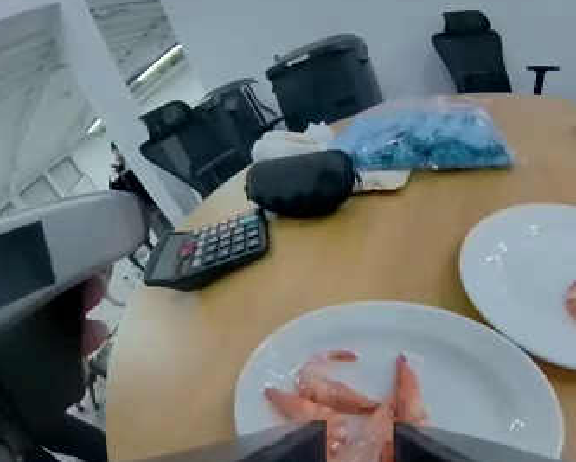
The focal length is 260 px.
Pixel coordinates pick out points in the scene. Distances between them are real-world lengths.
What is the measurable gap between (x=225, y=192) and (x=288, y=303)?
0.412m

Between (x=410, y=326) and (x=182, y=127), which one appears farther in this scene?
(x=182, y=127)

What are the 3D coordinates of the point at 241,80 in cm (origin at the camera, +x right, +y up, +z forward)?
(-36.2, 106.4, 186.4)

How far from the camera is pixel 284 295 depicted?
0.222 metres

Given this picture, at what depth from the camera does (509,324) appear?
0.100 metres

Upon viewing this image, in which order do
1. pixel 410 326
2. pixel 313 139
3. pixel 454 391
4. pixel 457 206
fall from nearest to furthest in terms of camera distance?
pixel 454 391 → pixel 410 326 → pixel 457 206 → pixel 313 139

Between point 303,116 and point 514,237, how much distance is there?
1.559 metres

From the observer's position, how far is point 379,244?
0.221m

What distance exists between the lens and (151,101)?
3465 millimetres

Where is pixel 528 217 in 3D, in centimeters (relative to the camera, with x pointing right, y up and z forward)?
(18.7, 2.3, 15.5)

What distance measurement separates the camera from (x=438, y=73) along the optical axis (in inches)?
63.46

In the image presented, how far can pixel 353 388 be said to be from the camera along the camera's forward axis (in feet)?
0.396

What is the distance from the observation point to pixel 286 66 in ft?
4.552

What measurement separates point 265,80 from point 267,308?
7.863 ft

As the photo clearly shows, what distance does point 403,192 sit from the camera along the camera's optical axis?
27.7cm

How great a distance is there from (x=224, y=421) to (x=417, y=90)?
2199mm

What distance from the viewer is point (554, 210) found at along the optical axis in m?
0.146

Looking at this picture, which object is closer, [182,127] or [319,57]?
[319,57]

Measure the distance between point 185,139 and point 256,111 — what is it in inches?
22.27

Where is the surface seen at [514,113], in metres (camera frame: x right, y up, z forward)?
(0.405, 0.257, 0.377)

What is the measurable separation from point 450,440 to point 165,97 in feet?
13.377

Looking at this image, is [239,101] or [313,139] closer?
[313,139]

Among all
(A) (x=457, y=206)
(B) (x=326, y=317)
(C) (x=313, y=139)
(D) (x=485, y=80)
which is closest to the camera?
(B) (x=326, y=317)
